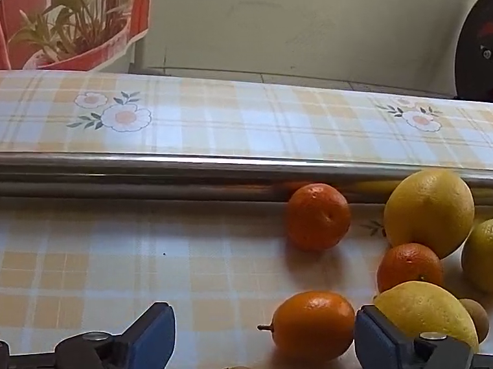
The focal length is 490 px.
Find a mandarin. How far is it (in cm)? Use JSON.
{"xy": [313, 324], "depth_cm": 21.3}
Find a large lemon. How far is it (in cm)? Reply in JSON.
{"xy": [429, 211], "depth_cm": 26.5}
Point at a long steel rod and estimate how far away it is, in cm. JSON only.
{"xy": [76, 172], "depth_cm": 26.9}
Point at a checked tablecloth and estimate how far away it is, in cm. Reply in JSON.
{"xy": [11, 254], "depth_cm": 24.2}
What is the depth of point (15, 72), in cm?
39.1
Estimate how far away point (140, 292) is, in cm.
24.3
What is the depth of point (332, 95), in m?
0.448
